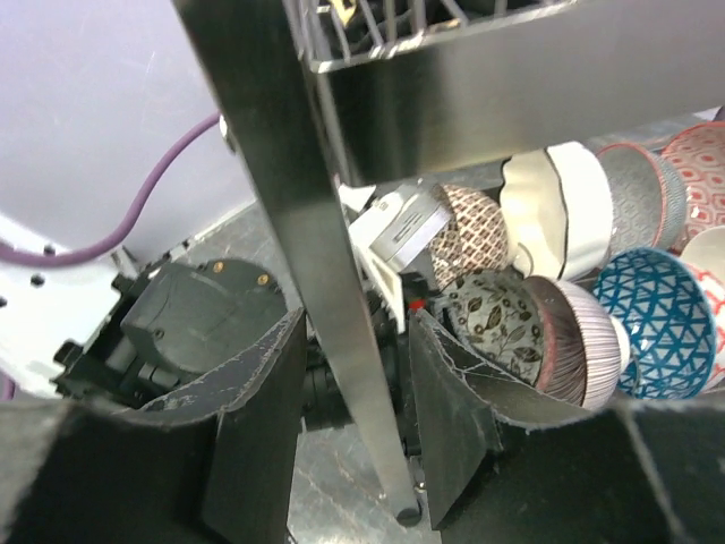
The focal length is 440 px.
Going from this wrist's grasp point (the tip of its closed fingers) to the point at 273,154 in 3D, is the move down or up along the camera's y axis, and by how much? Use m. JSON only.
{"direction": "up", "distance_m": 0.043}

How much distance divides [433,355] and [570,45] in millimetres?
70

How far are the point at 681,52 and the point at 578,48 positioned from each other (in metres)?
0.025

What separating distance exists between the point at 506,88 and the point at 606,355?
266mm

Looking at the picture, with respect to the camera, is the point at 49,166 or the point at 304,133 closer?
the point at 304,133

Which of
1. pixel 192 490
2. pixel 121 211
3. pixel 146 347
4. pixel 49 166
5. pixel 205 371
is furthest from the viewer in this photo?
pixel 121 211

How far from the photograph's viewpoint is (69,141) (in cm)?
53.4

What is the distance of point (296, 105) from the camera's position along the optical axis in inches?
3.59

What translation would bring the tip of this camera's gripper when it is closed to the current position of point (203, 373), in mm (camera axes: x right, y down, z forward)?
(-60, 22, 22)

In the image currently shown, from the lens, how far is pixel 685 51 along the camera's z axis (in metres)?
0.091

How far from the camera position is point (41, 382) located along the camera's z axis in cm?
23.0

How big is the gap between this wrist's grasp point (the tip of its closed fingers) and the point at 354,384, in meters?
0.045

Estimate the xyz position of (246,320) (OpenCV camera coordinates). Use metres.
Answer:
(-0.048, 0.019, 0.183)

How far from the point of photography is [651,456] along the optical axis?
0.105 feet

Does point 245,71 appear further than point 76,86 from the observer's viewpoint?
No

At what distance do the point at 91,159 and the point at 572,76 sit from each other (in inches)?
24.38

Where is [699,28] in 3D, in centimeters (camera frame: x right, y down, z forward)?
(6.8, -5.0, 8.9)

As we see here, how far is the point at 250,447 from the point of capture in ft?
0.224

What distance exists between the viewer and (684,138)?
421 millimetres

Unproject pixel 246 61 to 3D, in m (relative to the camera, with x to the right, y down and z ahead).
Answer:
(-0.022, -0.040, 0.084)

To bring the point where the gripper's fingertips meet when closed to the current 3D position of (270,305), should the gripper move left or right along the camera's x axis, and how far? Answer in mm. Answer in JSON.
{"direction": "left", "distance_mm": 37}

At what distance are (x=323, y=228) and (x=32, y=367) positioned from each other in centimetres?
20.0

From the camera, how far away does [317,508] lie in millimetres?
373

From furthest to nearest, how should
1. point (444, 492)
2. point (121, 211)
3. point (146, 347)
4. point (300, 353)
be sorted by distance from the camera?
point (121, 211), point (146, 347), point (300, 353), point (444, 492)

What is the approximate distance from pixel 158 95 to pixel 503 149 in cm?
58.8

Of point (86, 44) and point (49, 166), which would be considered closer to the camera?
point (86, 44)

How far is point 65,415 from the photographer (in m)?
0.034
